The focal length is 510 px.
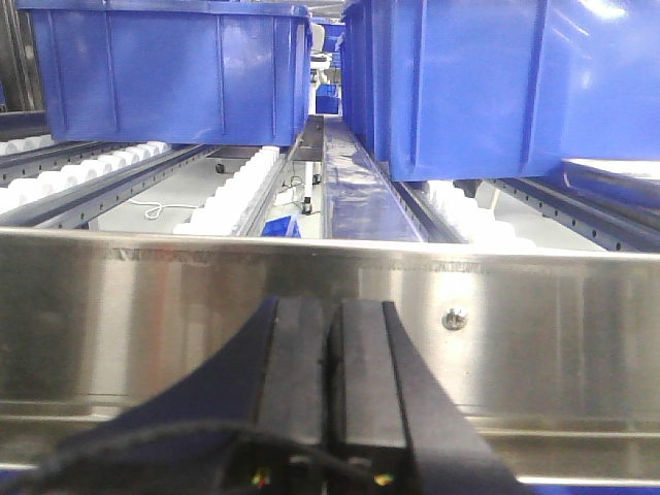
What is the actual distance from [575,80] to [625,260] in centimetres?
29.8

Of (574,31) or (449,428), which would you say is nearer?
(449,428)

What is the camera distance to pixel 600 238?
0.393m

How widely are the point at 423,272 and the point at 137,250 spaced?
0.351 ft

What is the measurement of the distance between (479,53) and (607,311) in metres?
0.285

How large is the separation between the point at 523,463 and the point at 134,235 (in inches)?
6.77

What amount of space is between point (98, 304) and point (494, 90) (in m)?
0.361

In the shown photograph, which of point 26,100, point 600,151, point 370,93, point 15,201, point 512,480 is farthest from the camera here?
point 26,100

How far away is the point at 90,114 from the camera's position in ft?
2.146

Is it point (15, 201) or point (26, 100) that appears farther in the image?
point (26, 100)

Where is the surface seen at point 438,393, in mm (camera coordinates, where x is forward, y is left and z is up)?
(82, -19, -27)

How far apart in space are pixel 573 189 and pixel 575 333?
10.80 inches

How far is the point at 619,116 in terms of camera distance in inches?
17.83

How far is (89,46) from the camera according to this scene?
2.023 feet

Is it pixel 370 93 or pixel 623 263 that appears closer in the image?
pixel 623 263

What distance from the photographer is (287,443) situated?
6.8 centimetres

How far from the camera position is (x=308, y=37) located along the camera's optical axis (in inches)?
30.85

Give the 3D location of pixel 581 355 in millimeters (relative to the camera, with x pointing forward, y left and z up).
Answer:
(199, -102, -50)

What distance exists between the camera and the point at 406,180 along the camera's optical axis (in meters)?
0.465

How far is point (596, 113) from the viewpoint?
0.448 metres

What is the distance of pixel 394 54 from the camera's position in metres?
0.429

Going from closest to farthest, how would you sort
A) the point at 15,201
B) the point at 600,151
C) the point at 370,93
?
the point at 15,201, the point at 600,151, the point at 370,93

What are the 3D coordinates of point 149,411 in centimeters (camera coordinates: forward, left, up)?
(7.1, 2.3, -2.6)
